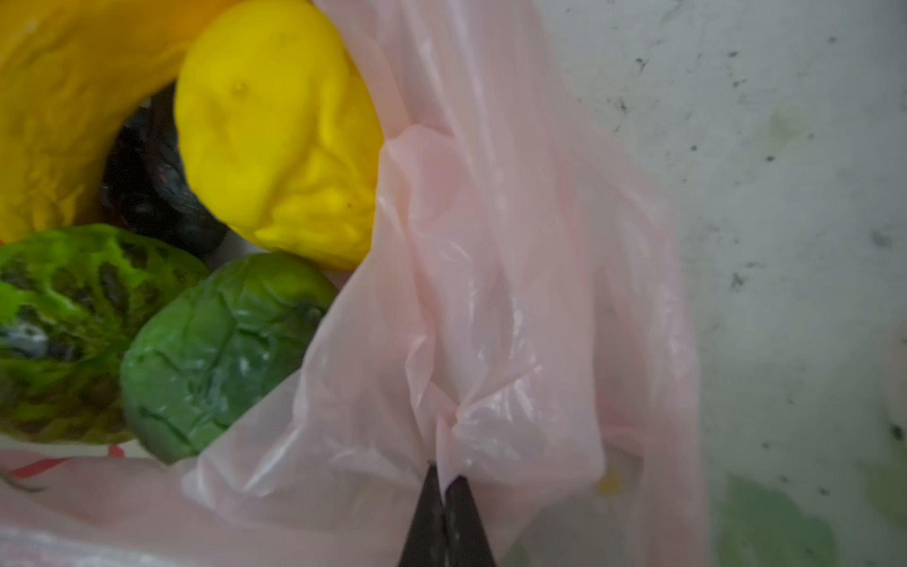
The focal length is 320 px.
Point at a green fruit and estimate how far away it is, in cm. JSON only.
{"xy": [86, 280], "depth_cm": 10.7}
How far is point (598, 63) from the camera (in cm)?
11.8
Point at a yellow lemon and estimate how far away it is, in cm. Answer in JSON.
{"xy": [278, 126], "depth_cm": 8.2}
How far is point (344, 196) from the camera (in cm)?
9.0
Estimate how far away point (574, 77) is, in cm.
12.0
